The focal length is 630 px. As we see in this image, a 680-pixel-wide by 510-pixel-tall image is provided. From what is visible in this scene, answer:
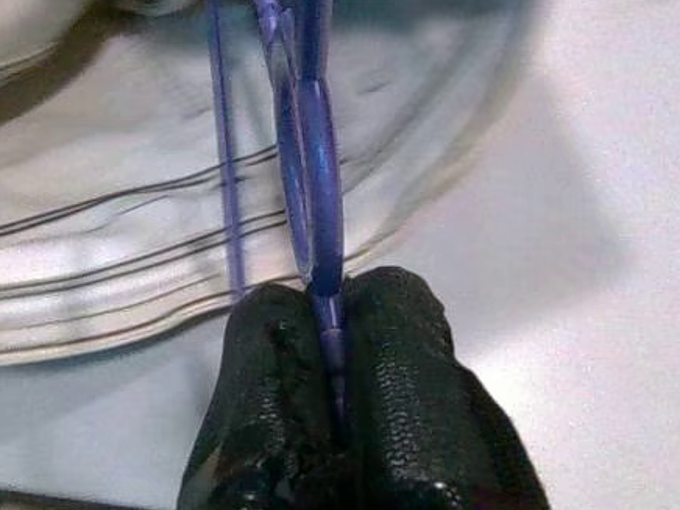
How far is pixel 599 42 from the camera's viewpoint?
22.3 centimetres

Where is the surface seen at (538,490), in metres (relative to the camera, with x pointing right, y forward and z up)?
(0.020, 0.063, -0.023)

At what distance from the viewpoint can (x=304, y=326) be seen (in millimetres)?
81

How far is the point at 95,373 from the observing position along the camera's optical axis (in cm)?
16.6

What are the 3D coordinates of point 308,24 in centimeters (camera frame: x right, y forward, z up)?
(-0.4, 8.0, 2.9)

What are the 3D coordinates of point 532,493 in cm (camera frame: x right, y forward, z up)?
(1.9, 6.2, -2.3)

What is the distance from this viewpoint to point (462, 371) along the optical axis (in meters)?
0.07

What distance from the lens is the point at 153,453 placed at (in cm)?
15.9

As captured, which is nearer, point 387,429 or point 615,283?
point 387,429

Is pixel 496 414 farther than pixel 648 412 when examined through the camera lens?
No

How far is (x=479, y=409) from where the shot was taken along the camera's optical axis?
0.218 ft

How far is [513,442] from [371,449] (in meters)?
0.01

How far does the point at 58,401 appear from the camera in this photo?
0.546 feet

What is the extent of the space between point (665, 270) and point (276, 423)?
146 mm

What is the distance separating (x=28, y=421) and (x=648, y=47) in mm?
228

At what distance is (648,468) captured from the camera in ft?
0.52

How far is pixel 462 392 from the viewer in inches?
2.65

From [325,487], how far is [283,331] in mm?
21

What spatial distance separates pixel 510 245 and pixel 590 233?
2.2cm

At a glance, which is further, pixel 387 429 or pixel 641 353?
pixel 641 353
